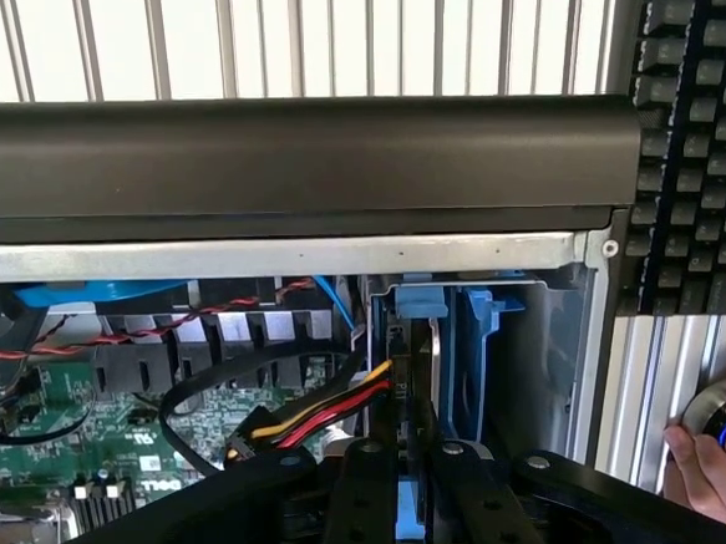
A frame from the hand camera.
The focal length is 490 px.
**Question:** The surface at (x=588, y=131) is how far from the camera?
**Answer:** 13.5 cm

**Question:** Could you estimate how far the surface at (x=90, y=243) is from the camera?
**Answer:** 13.9 cm

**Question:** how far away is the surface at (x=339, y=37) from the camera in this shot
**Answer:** 29.1 cm

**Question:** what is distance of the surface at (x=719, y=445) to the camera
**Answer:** 34.1 cm

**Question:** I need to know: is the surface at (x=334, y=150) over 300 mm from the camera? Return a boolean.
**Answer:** False

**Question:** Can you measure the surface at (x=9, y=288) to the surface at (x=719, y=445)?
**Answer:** 42.8 cm

